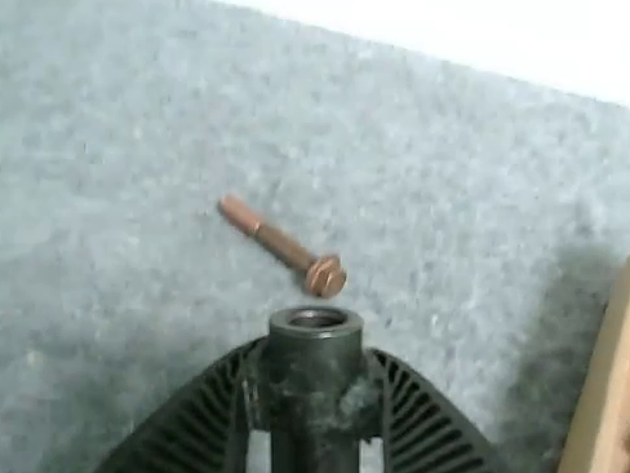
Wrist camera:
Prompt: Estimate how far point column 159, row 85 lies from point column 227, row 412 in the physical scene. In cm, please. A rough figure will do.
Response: Around 29 centimeters, point to point.

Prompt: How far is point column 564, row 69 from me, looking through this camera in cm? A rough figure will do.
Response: 40 centimeters from the camera.

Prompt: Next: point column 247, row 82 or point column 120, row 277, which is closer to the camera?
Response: Pretty sure it's point column 120, row 277.

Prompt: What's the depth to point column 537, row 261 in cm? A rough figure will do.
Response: Estimated at 28 centimeters.

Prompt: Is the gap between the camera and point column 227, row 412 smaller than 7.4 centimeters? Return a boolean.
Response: False

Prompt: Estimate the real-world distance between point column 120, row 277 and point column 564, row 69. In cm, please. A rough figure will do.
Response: Straight line: 33 centimeters.

